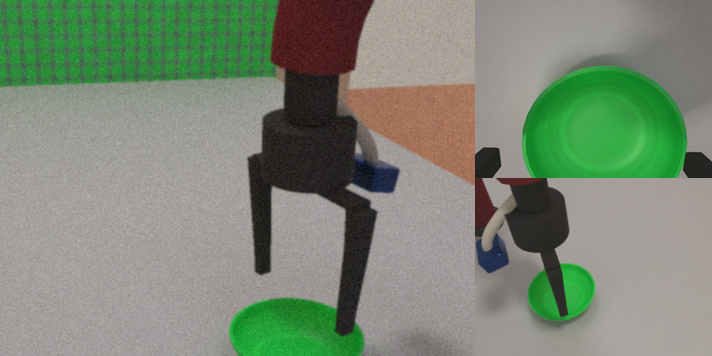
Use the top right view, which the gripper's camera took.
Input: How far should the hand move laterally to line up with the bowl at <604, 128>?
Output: 0.4in to the right.
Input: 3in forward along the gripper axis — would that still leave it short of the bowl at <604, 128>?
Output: Nope.
